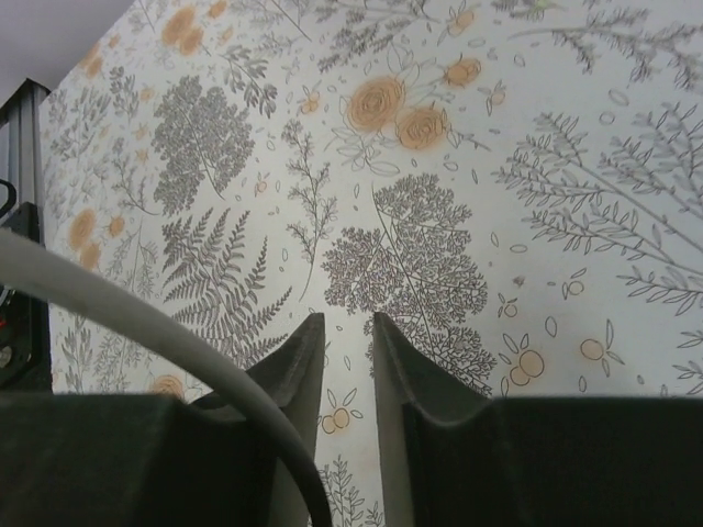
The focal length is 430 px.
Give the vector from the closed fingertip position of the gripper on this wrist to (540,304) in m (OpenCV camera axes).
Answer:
(0.085, -0.003, 0.040)

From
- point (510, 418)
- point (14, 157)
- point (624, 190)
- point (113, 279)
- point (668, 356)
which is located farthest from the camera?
point (14, 157)

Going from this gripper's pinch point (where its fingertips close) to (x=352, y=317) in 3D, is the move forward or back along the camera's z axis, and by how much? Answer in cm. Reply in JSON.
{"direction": "forward", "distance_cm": 8.4}

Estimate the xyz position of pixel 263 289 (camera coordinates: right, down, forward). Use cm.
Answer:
(-5.5, 1.3, 26.9)

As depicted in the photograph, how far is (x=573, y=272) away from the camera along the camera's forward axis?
187 millimetres

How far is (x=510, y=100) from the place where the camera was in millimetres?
226

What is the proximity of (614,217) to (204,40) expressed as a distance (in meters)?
0.374

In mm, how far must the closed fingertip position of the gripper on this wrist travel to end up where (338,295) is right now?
92

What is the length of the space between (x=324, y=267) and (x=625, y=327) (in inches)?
5.95

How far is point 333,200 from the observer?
263mm

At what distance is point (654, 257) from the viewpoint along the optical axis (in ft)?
0.570

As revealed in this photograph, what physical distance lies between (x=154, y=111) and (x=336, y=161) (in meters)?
0.229

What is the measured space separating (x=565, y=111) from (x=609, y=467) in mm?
219

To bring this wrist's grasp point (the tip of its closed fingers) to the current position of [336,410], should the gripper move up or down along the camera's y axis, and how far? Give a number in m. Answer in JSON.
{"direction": "down", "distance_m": 0.054}

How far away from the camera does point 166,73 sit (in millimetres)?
409

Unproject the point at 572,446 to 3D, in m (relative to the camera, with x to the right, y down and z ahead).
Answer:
(0.016, 0.013, 0.031)

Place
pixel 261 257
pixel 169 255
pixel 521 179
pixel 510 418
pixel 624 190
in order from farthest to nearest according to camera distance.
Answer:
1. pixel 169 255
2. pixel 261 257
3. pixel 521 179
4. pixel 624 190
5. pixel 510 418

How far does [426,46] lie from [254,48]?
15.9cm

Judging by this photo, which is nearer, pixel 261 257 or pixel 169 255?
pixel 261 257

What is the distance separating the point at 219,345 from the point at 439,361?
144 mm

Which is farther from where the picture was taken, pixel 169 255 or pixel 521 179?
pixel 169 255

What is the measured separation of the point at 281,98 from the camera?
31.5 cm

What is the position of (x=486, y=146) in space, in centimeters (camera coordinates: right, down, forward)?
(7.0, -6.4, 22.5)

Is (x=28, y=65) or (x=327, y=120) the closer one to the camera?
(x=327, y=120)

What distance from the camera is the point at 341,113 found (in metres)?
0.282

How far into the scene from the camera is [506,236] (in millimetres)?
206

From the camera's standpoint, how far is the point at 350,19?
304mm
